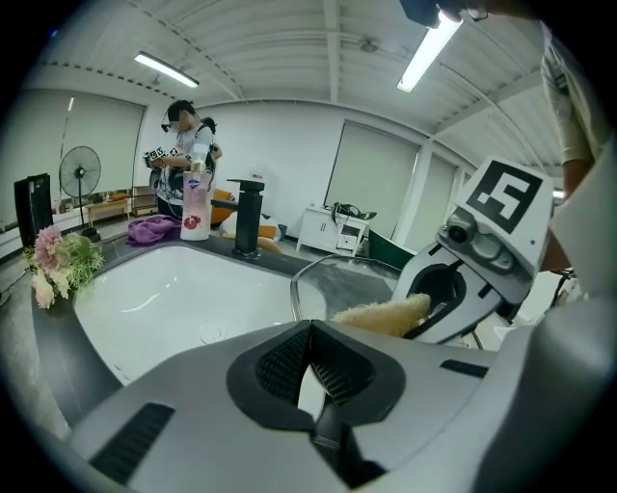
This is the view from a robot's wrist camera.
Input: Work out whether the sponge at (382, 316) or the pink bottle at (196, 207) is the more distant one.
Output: The pink bottle.
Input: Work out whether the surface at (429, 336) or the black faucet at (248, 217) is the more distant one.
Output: The black faucet at (248, 217).
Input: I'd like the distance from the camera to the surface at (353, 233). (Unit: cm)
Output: 236.0cm.
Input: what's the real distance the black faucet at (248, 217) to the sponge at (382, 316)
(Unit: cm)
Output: 31.4cm.
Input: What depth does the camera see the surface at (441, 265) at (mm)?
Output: 108mm.
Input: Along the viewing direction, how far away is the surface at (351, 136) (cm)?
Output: 238.8cm.
